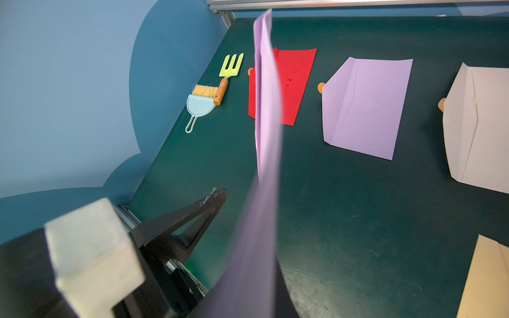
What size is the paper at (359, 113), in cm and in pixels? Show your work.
Real size ~ 21.6 cm
Edge pixels: (352, 150), (370, 59)
Size in pixels = sqrt((370 - 352)**2 + (150 - 59)**2) = 93 px
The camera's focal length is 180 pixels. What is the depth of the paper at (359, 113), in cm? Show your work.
Depth = focal length * real size / size in pixels = 180 * 21.6 / 93 = 41.8 cm
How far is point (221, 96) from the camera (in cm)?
54.3
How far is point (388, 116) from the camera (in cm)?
36.7
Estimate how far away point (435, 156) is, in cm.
31.7
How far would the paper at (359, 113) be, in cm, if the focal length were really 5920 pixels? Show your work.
Depth = focal length * real size / size in pixels = 5920 * 21.6 / 93 = 1375.0 cm
